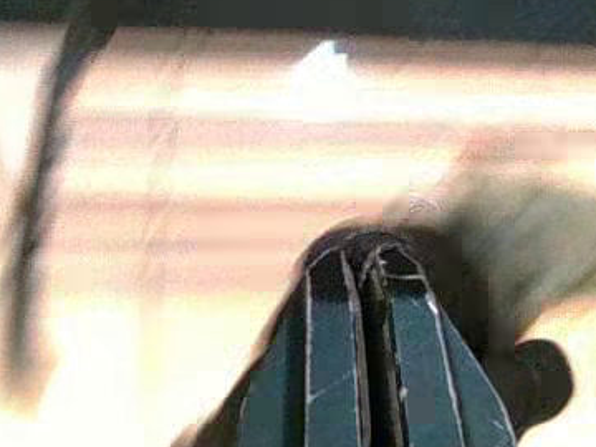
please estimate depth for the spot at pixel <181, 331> Approx. 81 centimeters.
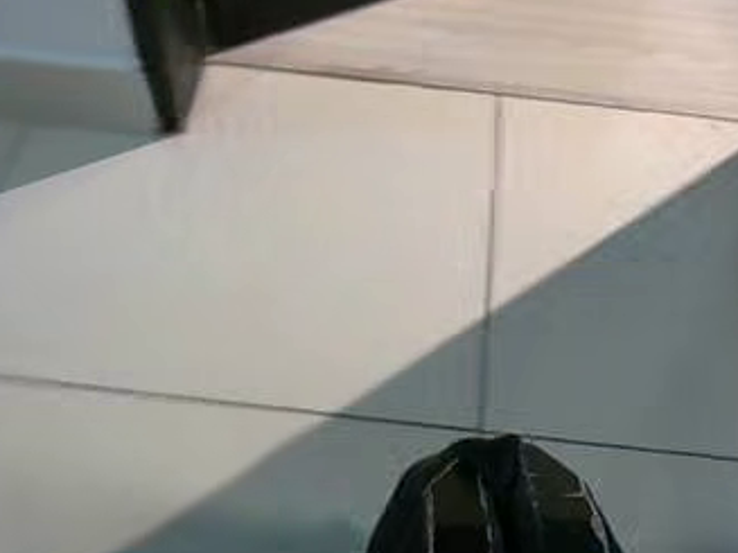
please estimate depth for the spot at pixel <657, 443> Approx. 86 centimeters.
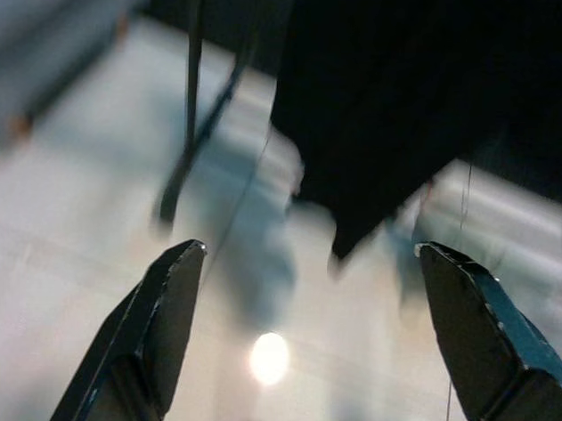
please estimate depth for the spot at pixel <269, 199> Approx. 87 centimeters.
